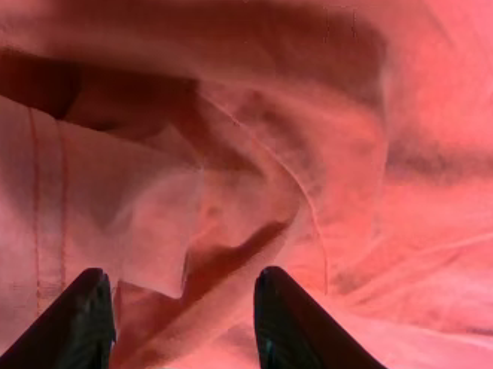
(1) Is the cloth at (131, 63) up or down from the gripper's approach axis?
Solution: up
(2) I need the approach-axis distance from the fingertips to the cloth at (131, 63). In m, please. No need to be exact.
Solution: 0.07
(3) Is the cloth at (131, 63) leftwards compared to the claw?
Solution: yes
